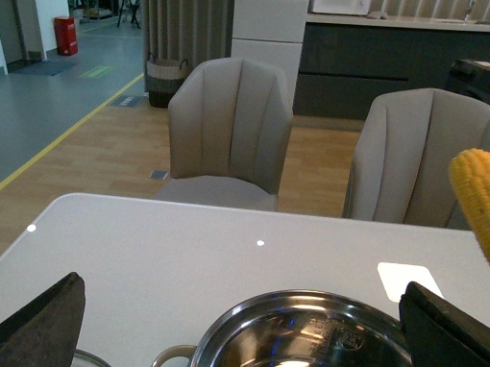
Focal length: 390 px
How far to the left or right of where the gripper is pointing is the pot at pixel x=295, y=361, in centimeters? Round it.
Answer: Right by 9 cm.
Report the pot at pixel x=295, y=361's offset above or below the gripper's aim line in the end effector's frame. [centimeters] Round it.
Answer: Down by 27 cm.
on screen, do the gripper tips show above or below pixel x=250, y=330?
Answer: Above.
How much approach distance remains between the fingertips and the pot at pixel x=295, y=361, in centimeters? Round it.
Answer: 19 cm.
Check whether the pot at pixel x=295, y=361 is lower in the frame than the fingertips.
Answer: Yes.
